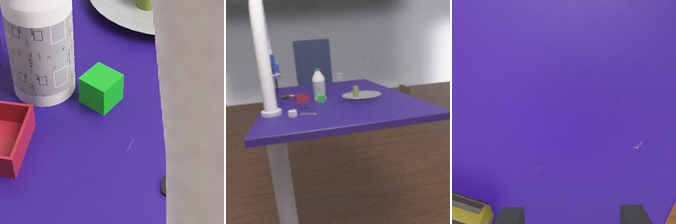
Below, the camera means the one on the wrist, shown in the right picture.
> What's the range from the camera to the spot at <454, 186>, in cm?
14.4 cm
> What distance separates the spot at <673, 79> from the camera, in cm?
13.1 cm
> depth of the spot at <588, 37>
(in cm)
13.0 cm
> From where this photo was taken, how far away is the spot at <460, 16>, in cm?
13.1 cm
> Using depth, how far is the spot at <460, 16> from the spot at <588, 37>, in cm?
5.8 cm
